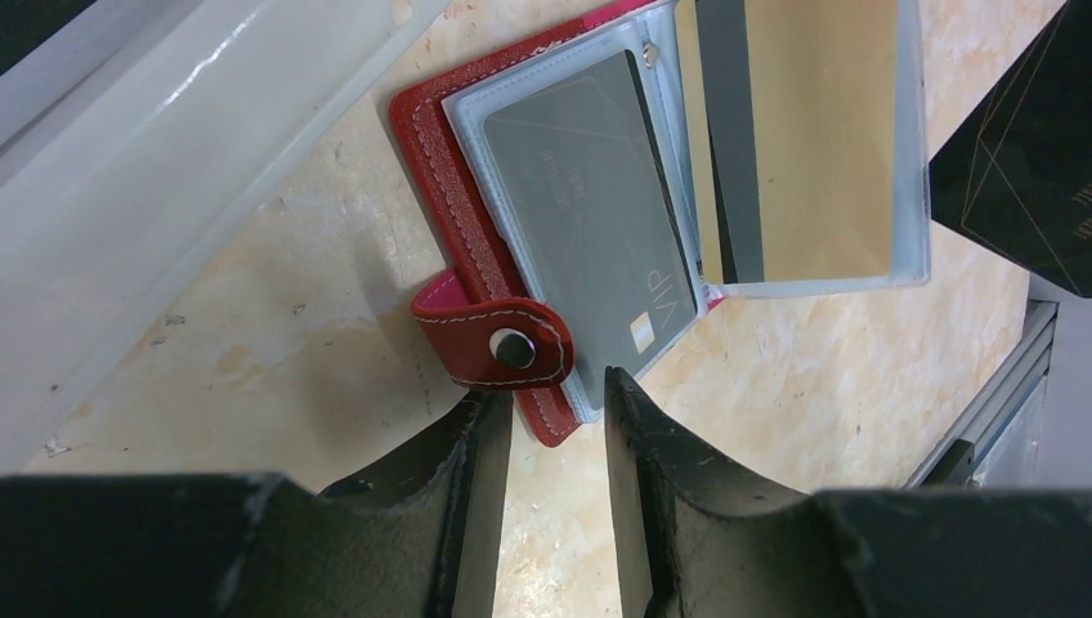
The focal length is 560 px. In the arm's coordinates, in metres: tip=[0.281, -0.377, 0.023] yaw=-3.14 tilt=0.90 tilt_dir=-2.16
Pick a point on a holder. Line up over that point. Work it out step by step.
Holder: pixel (432, 148)
Where the gripper would land: (552, 379)
Gap right in the image ≈ -0.032 m
Gap up in the image ≈ 0.058 m
Image right, in the arm's axes = (cos(yaw), sin(yaw)) = (cos(-3.14), sin(-3.14)) = (-1.000, -0.002)
Image up, in the arm's axes = (-sin(yaw), cos(yaw)) = (0.002, -1.000)
Move = gap right × image right + gap up × image up = -0.032 × (-1.000, -0.002) + 0.058 × (0.002, -1.000) = (0.032, -0.058) m
Target = tip + move = (0.281, -0.377) + (0.032, -0.058) = (0.313, -0.435) m
Distance to move = √(0.032² + (-0.058)²) = 0.066 m
Lined up to begin with (within 0.02 m)? 0.066 ≥ 0.02, so no
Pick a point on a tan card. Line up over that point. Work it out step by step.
Tan card: pixel (811, 142)
Where the gripper would land: (552, 379)
Gap right in the image ≈ 0.065 m
Gap up in the image ≈ 0.064 m
Image right, in the arm's axes = (cos(yaw), sin(yaw)) = (cos(-3.14), sin(-3.14)) = (-1.000, -0.002)
Image up, in the arm's axes = (-sin(yaw), cos(yaw)) = (0.002, -1.000)
Move = gap right × image right + gap up × image up = 0.065 × (-1.000, -0.002) + 0.064 × (0.002, -1.000) = (-0.065, -0.064) m
Target = tip + move = (0.281, -0.377) + (-0.065, -0.064) = (0.216, -0.441) m
Distance to move = √((-0.065)² + (-0.064)²) = 0.091 m
Lined up to begin with (within 0.02 m)? 0.091 ≥ 0.02, so no
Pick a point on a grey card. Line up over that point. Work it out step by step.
Grey card: pixel (586, 219)
Where the gripper would land: (552, 379)
Gap right in the image ≈ 0.010 m
Gap up in the image ≈ 0.043 m
Image right, in the arm's axes = (cos(yaw), sin(yaw)) = (cos(-3.14), sin(-3.14)) = (-1.000, -0.002)
Image up, in the arm's axes = (-sin(yaw), cos(yaw)) = (0.002, -1.000)
Move = gap right × image right + gap up × image up = 0.010 × (-1.000, -0.002) + 0.043 × (0.002, -1.000) = (-0.010, -0.043) m
Target = tip + move = (0.281, -0.377) + (-0.010, -0.043) = (0.271, -0.420) m
Distance to move = √((-0.010)² + (-0.043)²) = 0.044 m
Lined up to begin with (within 0.02 m)? 0.044 ≥ 0.02, so no
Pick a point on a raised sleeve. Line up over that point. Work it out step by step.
Raised sleeve: pixel (912, 129)
Where the gripper would land: (552, 379)
Gap right in the image ≈ 0.077 m
Gap up in the image ≈ 0.066 m
Image right, in the arm's axes = (cos(yaw), sin(yaw)) = (cos(-3.14), sin(-3.14)) = (-1.000, -0.002)
Image up, in the arm's axes = (-sin(yaw), cos(yaw)) = (0.002, -1.000)
Move = gap right × image right + gap up × image up = 0.077 × (-1.000, -0.002) + 0.066 × (0.002, -1.000) = (-0.077, -0.066) m
Target = tip + move = (0.281, -0.377) + (-0.077, -0.066) = (0.204, -0.443) m
Distance to move = √((-0.077)² + (-0.066)²) = 0.101 m
Lined up to begin with (within 0.02 m)? 0.101 ≥ 0.02, so no
